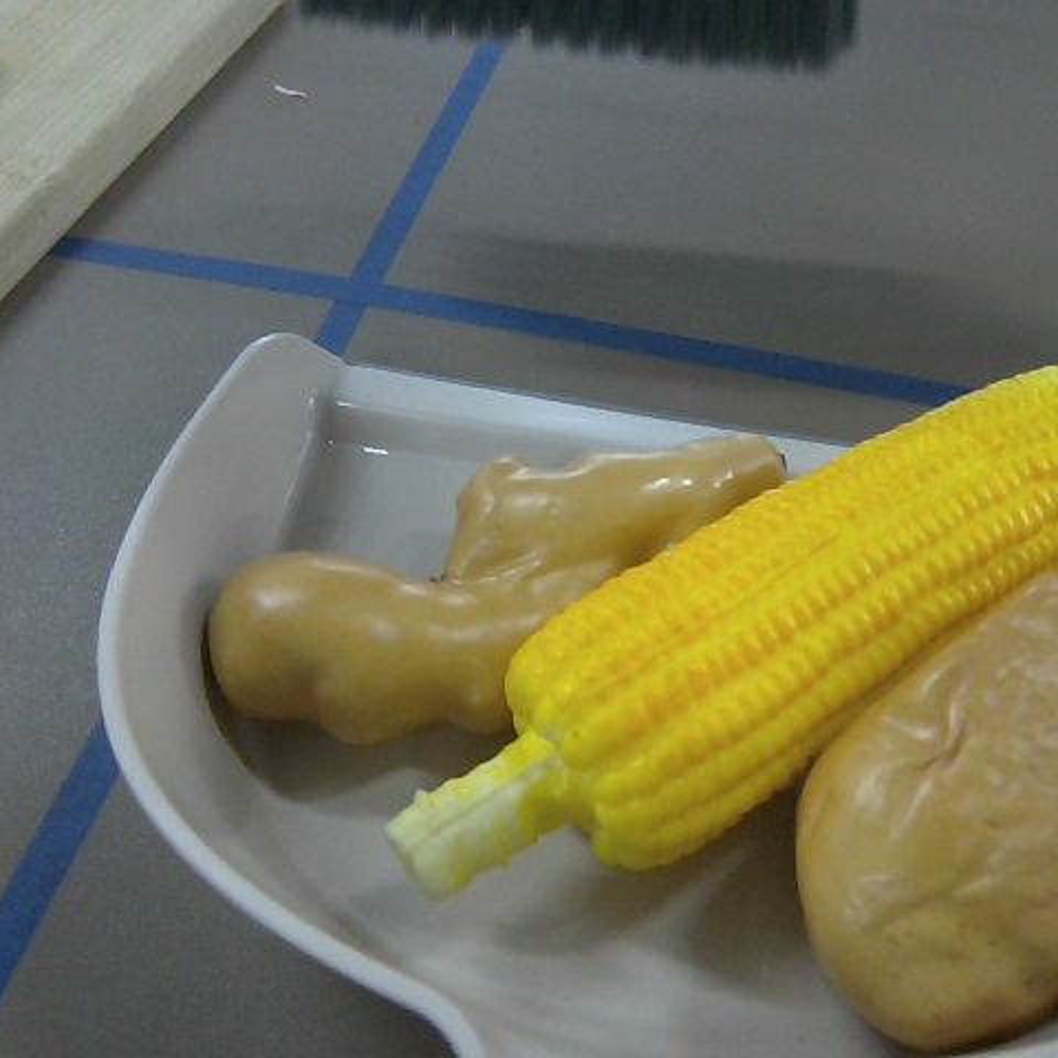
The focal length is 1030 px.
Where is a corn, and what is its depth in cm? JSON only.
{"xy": [838, 618], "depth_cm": 18.5}
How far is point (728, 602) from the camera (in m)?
0.184
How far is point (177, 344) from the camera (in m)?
0.288
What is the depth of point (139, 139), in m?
0.335
